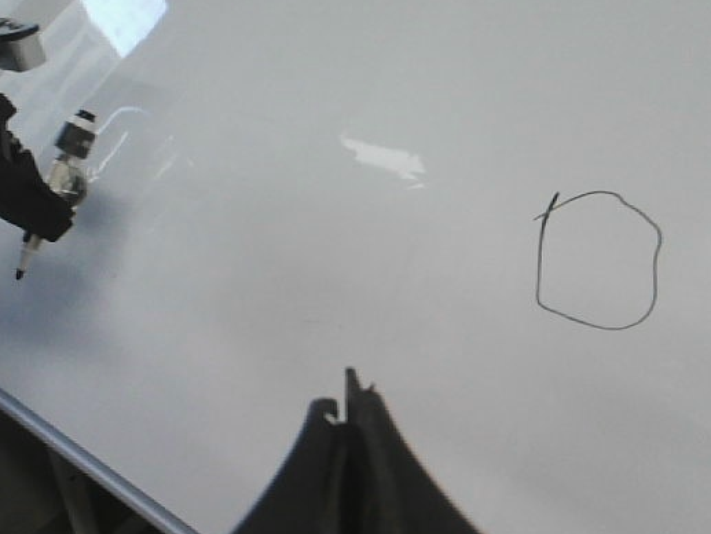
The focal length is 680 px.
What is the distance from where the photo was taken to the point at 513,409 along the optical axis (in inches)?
16.45

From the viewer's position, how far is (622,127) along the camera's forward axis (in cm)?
39.0

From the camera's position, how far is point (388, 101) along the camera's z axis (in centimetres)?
46.8

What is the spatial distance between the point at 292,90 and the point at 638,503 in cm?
35.8

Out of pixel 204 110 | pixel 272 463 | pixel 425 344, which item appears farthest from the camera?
pixel 204 110

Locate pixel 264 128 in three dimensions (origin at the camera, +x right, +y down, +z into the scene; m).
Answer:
(-0.071, -0.108, 0.525)

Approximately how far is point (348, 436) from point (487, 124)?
1.192 feet

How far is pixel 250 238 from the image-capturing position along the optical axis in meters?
0.530

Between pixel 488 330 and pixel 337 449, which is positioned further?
pixel 488 330

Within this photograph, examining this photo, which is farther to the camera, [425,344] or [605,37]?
[425,344]

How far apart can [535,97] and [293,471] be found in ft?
1.220

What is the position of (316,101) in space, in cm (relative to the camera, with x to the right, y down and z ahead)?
(-2.9, -12.3, 50.0)

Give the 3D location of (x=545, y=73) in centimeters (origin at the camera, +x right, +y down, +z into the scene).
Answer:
(11.4, -11.6, 41.3)

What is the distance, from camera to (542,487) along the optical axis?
40.7 centimetres

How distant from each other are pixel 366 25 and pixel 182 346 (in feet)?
0.970

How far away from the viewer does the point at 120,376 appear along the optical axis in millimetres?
606

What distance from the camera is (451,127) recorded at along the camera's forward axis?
1.456 ft

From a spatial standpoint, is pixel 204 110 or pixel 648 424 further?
pixel 204 110

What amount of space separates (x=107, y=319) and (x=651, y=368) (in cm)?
45.4

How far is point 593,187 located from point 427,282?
119 mm

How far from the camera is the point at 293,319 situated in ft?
1.662

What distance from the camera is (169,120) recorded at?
1.900ft

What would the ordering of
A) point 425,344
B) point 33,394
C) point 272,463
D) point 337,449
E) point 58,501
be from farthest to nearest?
point 58,501, point 33,394, point 272,463, point 425,344, point 337,449
